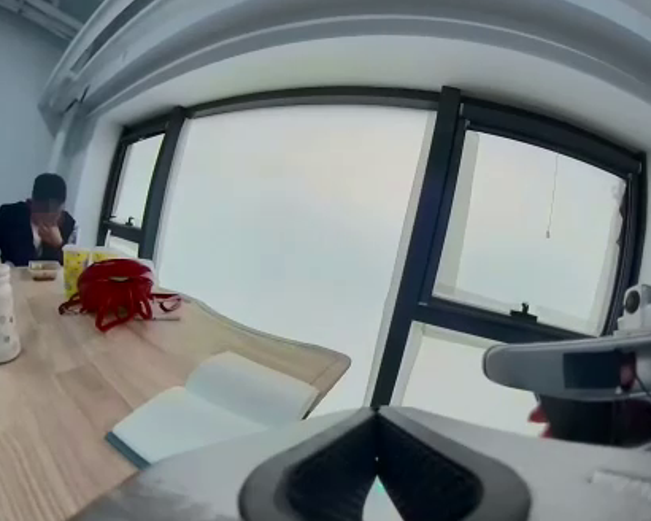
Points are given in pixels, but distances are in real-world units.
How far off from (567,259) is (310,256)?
1.084 meters

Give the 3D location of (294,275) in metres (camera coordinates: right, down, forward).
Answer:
(-0.142, 0.068, 1.098)

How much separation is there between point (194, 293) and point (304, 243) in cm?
79.2

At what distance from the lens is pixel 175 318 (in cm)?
67.1

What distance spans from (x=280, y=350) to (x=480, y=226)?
82.8 cm

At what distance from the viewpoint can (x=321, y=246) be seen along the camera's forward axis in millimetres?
1053

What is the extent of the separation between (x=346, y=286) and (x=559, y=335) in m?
0.887

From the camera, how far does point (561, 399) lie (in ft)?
0.290

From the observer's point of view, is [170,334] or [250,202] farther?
[250,202]

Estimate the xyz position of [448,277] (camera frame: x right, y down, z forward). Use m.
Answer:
(0.470, 0.059, 0.837)

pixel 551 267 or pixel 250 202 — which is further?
pixel 250 202

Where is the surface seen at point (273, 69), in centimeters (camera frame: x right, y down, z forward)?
(-26.3, -87.7, 96.5)

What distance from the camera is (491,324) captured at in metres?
0.707

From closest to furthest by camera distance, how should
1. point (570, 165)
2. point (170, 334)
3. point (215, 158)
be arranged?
point (170, 334) → point (570, 165) → point (215, 158)

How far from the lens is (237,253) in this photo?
124.5 centimetres

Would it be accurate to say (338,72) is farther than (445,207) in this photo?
Yes

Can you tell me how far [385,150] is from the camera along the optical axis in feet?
3.182

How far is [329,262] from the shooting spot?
3.388 feet

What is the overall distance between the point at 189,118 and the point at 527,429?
261.2cm

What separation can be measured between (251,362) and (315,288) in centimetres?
61.0

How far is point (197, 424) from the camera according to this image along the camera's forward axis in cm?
29.1

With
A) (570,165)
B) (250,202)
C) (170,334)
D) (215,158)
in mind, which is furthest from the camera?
(215,158)

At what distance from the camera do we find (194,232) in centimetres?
139.6
